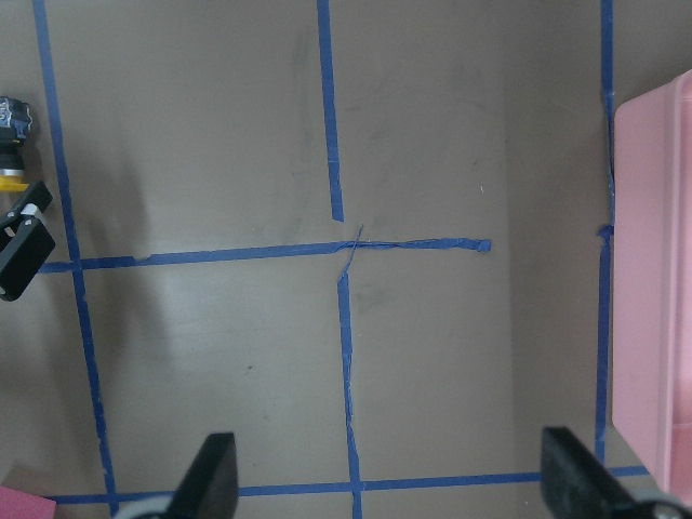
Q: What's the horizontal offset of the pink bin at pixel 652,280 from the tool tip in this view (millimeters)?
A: Right: 220 millimeters.
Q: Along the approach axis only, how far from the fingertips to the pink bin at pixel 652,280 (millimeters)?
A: 223 millimeters.
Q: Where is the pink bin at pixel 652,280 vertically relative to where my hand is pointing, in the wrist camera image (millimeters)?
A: Up: 22 millimeters.
